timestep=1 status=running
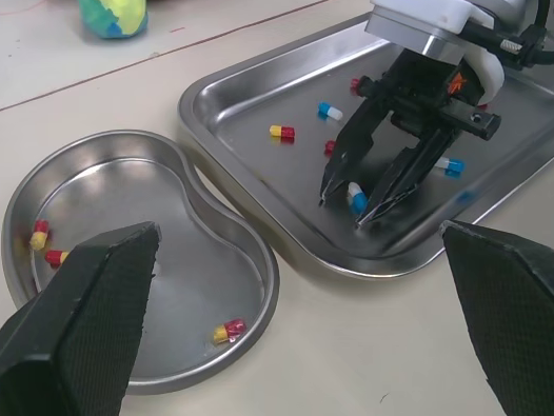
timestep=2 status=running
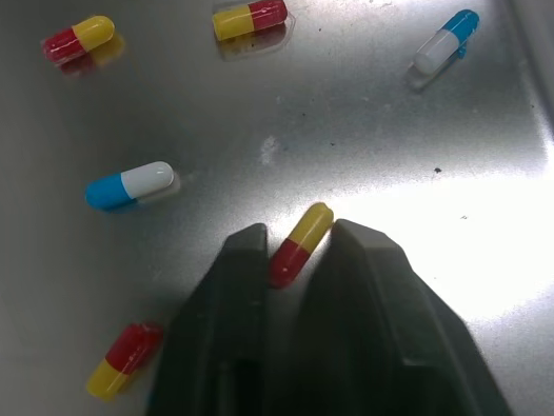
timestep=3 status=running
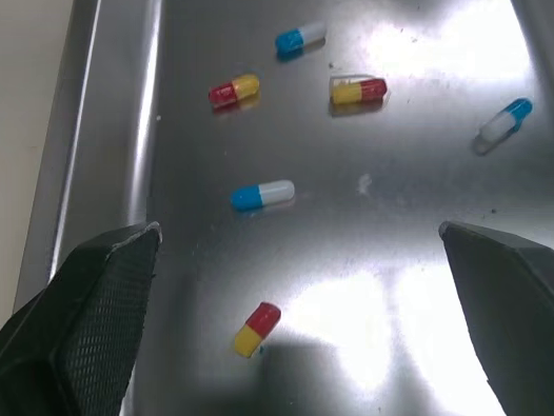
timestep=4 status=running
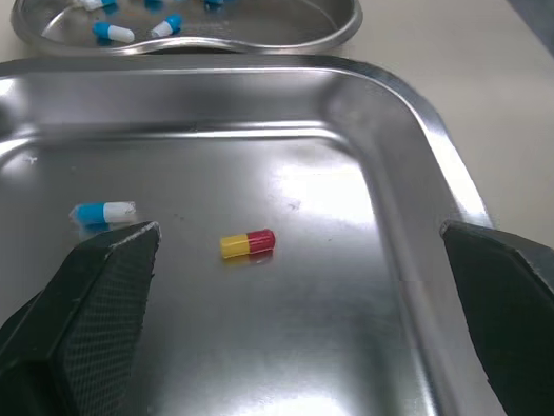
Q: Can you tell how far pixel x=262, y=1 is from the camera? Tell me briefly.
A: Pixel x=262, y=1 sits about 25.6 cm away.
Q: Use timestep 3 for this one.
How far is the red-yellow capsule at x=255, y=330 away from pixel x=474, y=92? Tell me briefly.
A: roughly 11.9 cm
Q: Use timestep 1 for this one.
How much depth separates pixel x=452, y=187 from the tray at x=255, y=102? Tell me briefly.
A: The tray at x=255, y=102 sits 5.7 cm further back.
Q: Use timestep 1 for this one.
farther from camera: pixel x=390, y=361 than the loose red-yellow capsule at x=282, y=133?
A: Nope
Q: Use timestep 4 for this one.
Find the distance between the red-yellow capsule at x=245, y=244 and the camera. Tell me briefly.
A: Approximately 14.6 cm.
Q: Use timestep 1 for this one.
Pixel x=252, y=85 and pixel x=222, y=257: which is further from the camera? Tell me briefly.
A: It's pixel x=252, y=85.
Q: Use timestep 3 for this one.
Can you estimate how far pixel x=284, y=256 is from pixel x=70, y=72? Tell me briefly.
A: That's roughly 10.2 cm.
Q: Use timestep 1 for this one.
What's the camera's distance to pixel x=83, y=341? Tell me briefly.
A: The camera is 6.3 cm from pixel x=83, y=341.
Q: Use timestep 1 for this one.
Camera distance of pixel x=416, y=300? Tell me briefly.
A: 21.6 cm.
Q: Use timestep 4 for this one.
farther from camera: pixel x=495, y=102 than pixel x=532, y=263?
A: Yep
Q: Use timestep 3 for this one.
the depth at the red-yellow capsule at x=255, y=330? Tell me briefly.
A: It's 12.9 cm away.
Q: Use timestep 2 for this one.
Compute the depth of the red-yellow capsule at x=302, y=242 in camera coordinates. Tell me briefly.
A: Around 9.9 cm.
